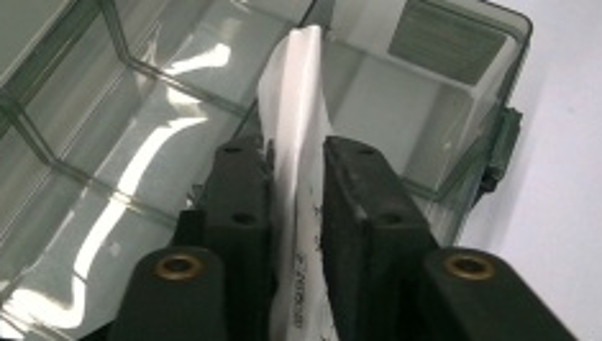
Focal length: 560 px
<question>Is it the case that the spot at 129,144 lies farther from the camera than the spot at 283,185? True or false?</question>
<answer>true</answer>
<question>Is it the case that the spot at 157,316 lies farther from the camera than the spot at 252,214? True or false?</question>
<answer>false</answer>
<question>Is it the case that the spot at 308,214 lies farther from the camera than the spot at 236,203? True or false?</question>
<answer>true</answer>
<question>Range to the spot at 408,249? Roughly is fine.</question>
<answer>8 centimeters</answer>
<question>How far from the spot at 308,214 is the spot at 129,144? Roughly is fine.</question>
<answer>10 centimeters</answer>
